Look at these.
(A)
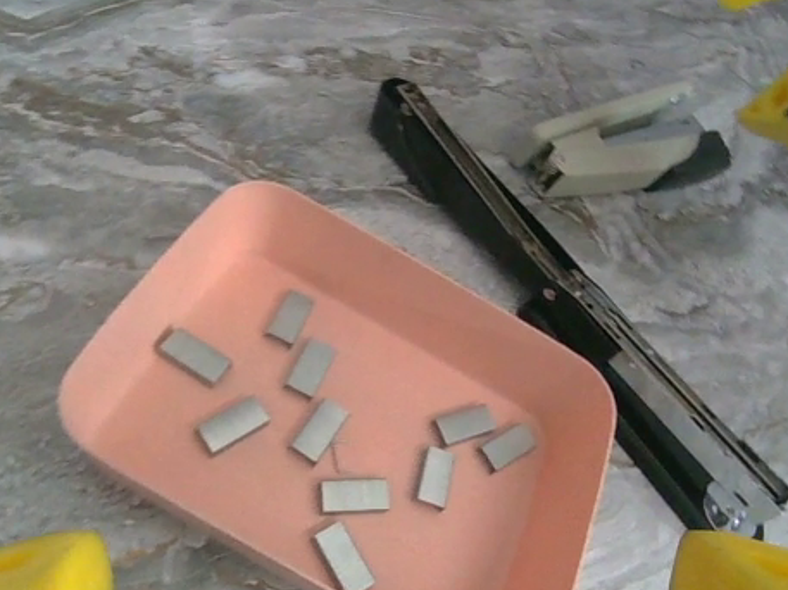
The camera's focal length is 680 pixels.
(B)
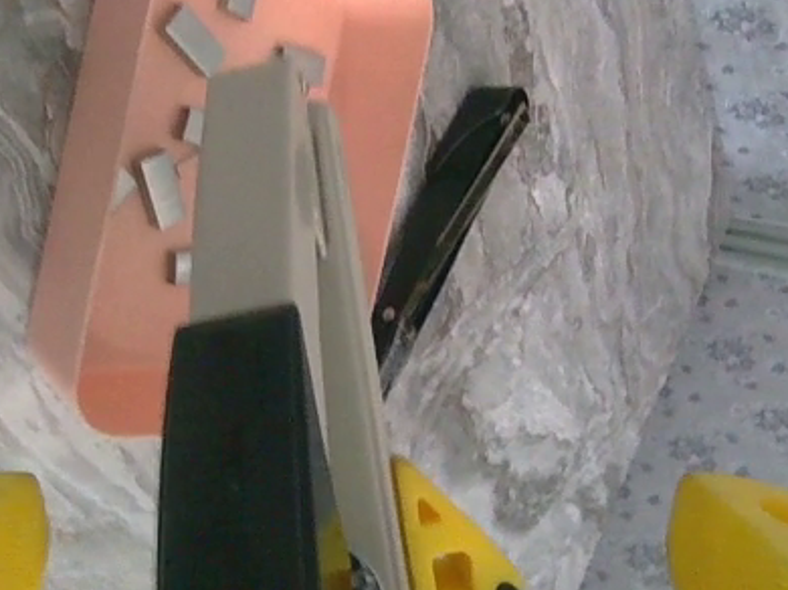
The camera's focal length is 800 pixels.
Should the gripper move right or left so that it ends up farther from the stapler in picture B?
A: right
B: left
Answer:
A
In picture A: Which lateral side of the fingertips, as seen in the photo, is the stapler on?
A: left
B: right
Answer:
B
